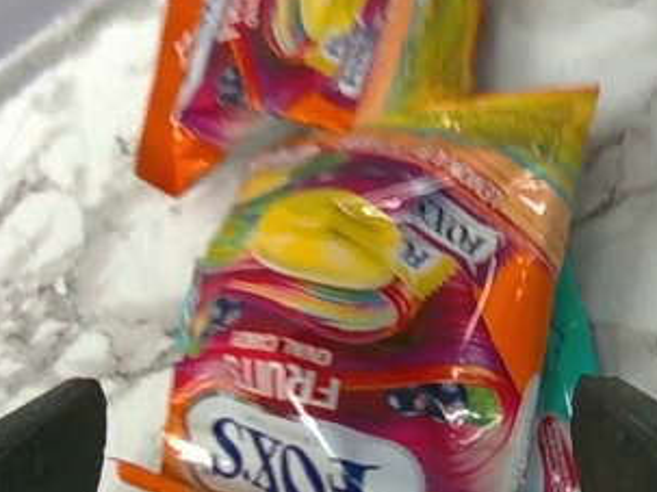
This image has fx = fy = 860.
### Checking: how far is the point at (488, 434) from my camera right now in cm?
23.1

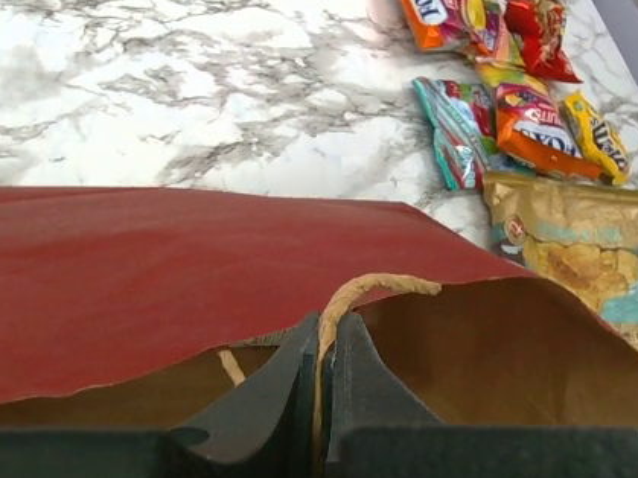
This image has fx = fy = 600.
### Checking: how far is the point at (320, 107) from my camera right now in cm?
58.1

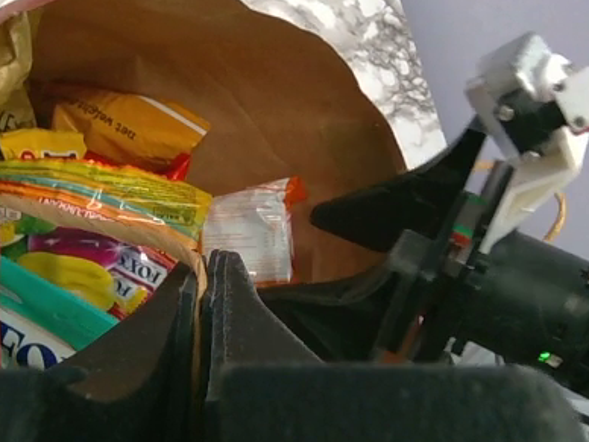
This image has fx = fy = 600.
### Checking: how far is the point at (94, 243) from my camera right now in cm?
29.7

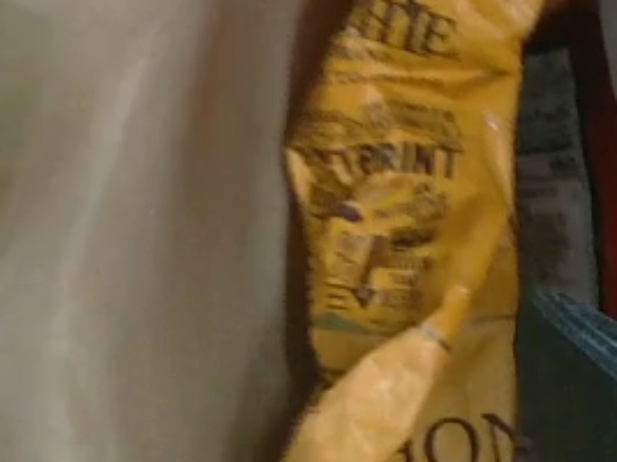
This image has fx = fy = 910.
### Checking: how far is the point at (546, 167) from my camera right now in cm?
33.5

